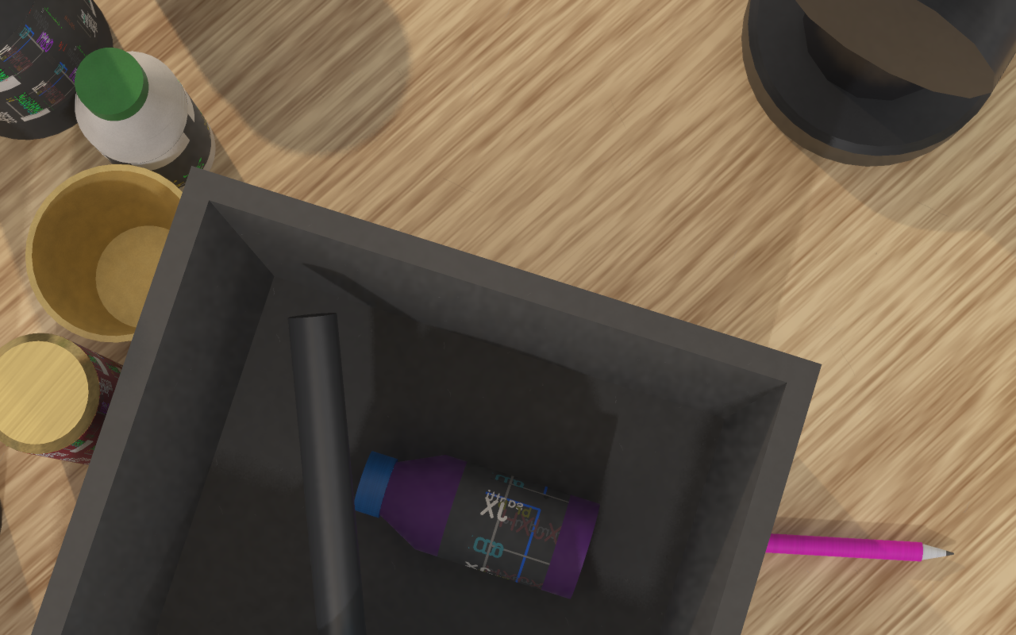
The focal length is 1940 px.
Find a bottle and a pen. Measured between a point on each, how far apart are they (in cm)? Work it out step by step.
Bottle: pixel (482, 518), depth ≈ 91.8 cm
Pen: pixel (852, 548), depth ≈ 95.8 cm
Offset across the image ≈ 18.4 cm
Depth offset = 95.8 - 91.8 = 4.0 cm
Straight-line distance = √(offset across the image² + depth offset²) = √(18.4² + 4.0²) = 18.8 cm
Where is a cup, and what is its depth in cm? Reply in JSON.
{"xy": [100, 248], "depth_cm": 97.6}
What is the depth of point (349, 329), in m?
0.978
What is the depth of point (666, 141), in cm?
99.2
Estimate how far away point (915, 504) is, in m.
0.970
